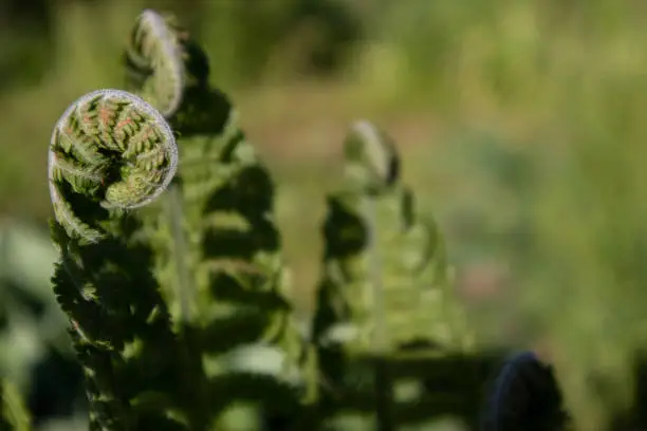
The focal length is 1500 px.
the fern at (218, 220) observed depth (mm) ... 495
